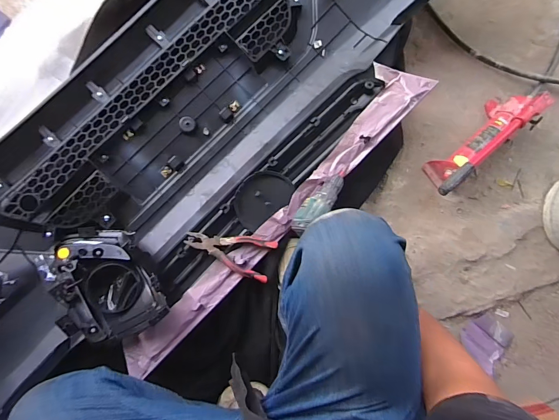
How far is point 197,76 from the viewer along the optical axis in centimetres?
78.5

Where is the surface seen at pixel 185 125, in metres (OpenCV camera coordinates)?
(-0.214, -0.191, 0.774)

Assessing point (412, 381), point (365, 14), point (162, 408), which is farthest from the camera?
point (365, 14)

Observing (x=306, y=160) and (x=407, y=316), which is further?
(x=306, y=160)

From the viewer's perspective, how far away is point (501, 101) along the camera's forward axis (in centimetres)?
89.3

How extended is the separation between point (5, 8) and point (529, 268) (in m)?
1.407

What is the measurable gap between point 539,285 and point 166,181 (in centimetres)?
100.7

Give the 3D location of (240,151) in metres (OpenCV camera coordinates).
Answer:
(-0.091, -0.134, 0.787)

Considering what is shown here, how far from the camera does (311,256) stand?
14.52 inches

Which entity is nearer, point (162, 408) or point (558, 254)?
point (162, 408)

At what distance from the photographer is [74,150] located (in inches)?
28.39

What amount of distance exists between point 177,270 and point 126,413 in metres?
0.271

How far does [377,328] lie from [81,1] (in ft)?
2.902

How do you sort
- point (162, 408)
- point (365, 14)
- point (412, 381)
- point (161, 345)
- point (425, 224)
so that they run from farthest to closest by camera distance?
point (425, 224) → point (365, 14) → point (161, 345) → point (162, 408) → point (412, 381)

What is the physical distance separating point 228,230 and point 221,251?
1.87 inches

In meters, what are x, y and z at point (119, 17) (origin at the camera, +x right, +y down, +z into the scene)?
(-0.349, -0.419, 0.744)

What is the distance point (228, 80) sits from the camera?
797 millimetres

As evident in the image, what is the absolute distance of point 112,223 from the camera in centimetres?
75.1

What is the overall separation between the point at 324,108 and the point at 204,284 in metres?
0.469

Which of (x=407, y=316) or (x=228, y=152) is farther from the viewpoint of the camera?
(x=228, y=152)

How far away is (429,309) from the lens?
2.942 ft

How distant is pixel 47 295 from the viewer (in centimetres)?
72.6

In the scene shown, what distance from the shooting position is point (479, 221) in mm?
896
